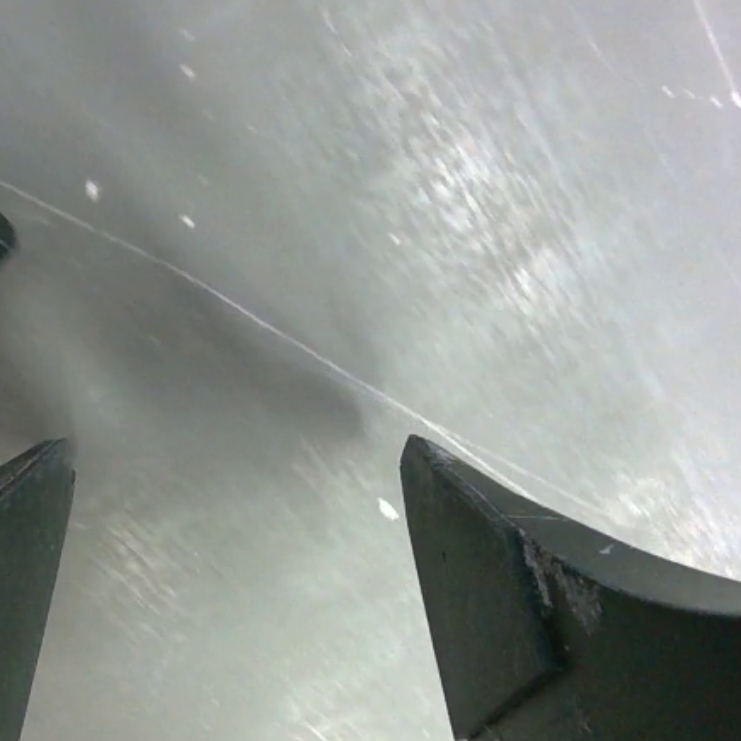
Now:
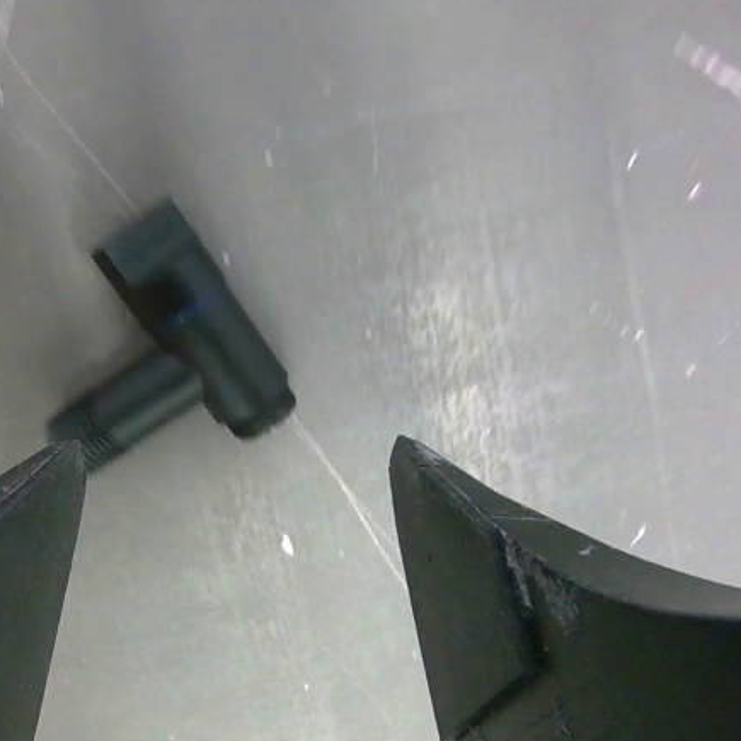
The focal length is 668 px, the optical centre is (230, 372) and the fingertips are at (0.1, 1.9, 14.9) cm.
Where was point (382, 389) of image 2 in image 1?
[435, 298]
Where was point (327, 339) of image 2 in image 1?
[349, 267]
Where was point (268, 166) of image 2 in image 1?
[191, 79]
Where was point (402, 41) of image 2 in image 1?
out of view
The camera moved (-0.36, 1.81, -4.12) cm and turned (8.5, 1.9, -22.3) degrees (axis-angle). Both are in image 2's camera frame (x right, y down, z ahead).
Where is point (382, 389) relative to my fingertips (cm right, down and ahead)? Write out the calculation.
In image 1: (435, 298)
Lens distortion: small
With the camera's turn undone = (435, 298) rotated by (-8.5, -1.9, 22.3) degrees = (406, 474)
Parallax in y = 474 - 389 = 85 px
Pixels from centre = 474 - 372 = 102 px
Depth = (focal length * move down - pixels from centre * move ahead) / parallax = (668 * 1.81 - 102 * (-4.12)) / 85 = (1209.08 - (-420.24)) / 85 = 1629.32 / 85 = 19.2 cm
Right of the camera = (x - centre x) * depth / focal length = (382 - 230) * 19.2 / 668 = 4.4 cm
Down from the camera = (y - centre y) * depth / focal length = (389 - 372) * 19.2 / 668 = 0.5 cm
Offset = (right, down, depth) - fingertips = (4.4, 0.5, 19.2) - (0.1, 1.9, 14.9) = (4.3, -1.4, 4.3) cm
Would the fingertips close on that exact spot? no
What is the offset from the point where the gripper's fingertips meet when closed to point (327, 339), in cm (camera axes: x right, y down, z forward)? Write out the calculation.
In image 1: (349, 267)
Lens distortion: small
With the camera's turn undone = (349, 267) rotated by (-8.5, -1.9, 22.3) degrees = (338, 413)
Parallax in y = 413 - 339 = 74 px
Pixels from centre = 413 - 372 = 41 px
Depth = (focal length * move down - pixels from centre * move ahead) / parallax = (668 * 1.81 - 41 * (-4.12)) / 74 = (1209.08 - (-168.92)) / 74 = 1378 / 74 = 18.6 cm
Right of the camera = (x - centre x) * depth / focal length = (327 - 230) * 18.6 / 668 = 2.7 cm
Down from the camera = (y - centre y) * depth / focal length = (339 - 372) * 18.6 / 668 = -0.9 cm
Offset = (right, down, depth) - fingertips = (2.7, -0.9, 18.6) - (0.1, 1.9, 14.9) = (2.6, -2.8, 3.7) cm
Would the fingertips close on that exact spot? no
